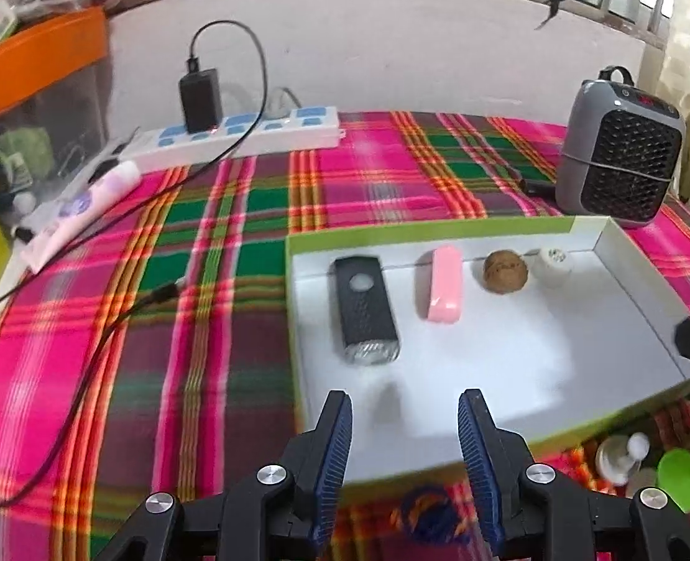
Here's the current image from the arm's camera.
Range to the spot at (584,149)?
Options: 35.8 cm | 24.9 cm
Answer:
24.9 cm
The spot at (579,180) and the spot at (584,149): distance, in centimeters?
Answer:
2.7 cm
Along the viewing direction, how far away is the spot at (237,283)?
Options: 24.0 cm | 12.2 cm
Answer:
24.0 cm
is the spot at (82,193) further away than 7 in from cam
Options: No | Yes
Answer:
Yes
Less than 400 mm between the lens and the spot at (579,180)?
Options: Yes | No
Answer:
Yes
